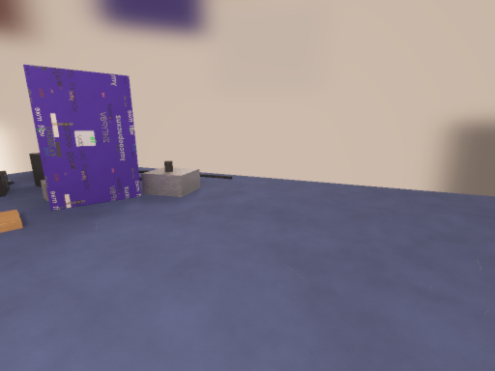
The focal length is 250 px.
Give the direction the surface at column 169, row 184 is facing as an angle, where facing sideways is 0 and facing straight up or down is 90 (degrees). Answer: 0 degrees
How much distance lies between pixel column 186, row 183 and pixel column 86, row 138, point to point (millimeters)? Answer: 172 mm
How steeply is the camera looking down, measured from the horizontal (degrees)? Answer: 13 degrees
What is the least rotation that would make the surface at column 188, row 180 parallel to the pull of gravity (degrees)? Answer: 0 degrees
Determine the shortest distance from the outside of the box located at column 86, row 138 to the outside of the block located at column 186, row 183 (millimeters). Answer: 7 mm
